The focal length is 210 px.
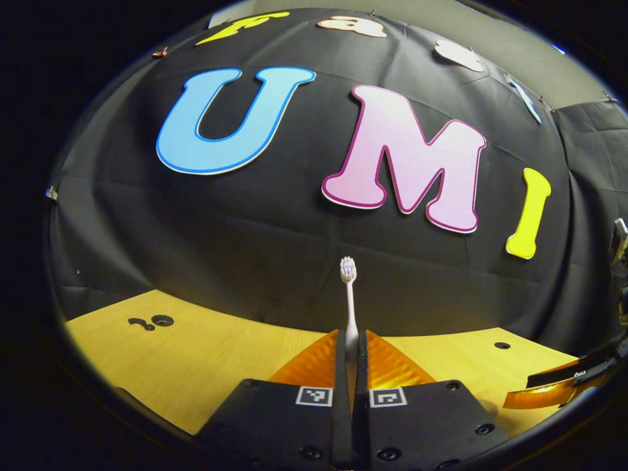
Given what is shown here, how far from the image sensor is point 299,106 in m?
0.328

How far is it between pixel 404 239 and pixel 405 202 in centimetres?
8.4

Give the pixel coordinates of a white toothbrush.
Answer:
(349, 307)

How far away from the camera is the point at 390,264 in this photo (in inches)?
15.47

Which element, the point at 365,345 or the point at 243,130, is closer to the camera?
the point at 365,345

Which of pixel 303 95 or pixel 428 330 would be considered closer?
pixel 303 95

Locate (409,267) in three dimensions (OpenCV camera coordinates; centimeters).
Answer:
(19.6, 7.6, 39.4)

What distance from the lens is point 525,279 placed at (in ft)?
1.307

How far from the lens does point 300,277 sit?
1.327 ft

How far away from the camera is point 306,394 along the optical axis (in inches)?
2.40

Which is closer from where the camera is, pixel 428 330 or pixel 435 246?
pixel 435 246

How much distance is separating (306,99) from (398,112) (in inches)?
7.27

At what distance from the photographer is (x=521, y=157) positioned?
0.331 m

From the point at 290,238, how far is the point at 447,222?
0.319 meters

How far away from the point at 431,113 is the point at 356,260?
39.9 centimetres

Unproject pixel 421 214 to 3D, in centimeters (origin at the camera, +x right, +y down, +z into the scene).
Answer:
(20.8, -4.8, 36.9)

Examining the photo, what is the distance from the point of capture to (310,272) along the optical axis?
0.401m

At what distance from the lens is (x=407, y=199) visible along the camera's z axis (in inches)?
14.21
